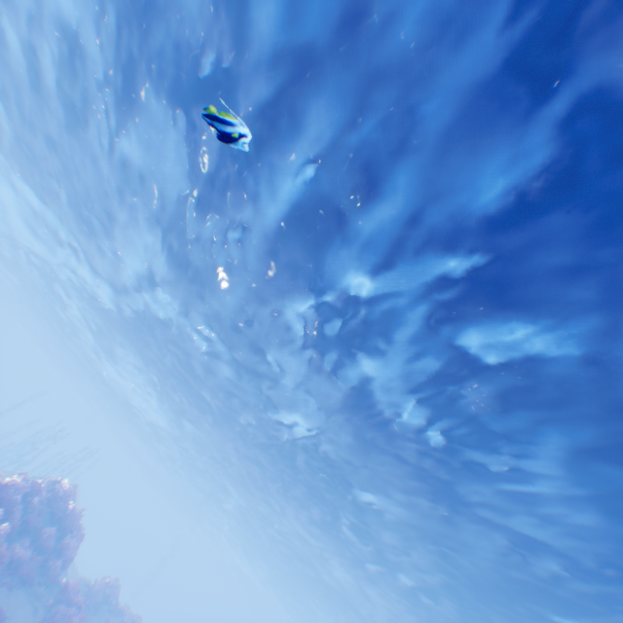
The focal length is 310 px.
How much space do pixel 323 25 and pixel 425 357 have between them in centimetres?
895

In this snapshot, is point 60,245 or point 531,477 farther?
point 60,245

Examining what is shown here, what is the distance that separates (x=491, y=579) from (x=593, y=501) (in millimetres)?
7703

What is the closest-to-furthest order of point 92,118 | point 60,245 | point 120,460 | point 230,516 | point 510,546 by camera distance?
point 510,546 → point 92,118 → point 60,245 → point 230,516 → point 120,460

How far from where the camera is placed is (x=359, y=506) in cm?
1703

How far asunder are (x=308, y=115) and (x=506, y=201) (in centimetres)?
529

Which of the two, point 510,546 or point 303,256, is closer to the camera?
point 303,256

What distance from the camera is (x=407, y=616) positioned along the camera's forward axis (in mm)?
20812

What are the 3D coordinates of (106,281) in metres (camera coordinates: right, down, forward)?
(-14.37, -2.08, 21.84)

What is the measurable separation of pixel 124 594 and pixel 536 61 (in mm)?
82069

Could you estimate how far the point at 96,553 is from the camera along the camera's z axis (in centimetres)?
6594

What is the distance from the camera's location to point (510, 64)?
5.61 m

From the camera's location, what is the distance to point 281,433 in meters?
18.0

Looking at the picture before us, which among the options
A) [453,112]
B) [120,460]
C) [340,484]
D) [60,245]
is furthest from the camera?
[120,460]

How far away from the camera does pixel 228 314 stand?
15023 mm

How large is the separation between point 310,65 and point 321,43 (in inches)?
20.1

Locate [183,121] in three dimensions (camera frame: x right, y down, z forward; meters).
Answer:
(-4.36, -6.49, 10.62)

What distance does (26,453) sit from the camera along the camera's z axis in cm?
3294

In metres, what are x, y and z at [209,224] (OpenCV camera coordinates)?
(-4.08, -3.50, 12.50)

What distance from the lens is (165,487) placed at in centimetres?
5209

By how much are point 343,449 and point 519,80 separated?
14593 millimetres

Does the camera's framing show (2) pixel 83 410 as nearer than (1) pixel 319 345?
No

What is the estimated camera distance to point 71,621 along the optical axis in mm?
12281
